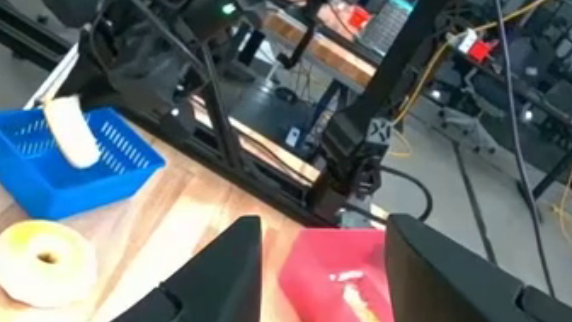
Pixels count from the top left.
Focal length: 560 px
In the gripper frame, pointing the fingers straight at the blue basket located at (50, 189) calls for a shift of 213 millimeters left and 143 millimeters down.
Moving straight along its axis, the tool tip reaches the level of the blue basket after 346 millimeters.
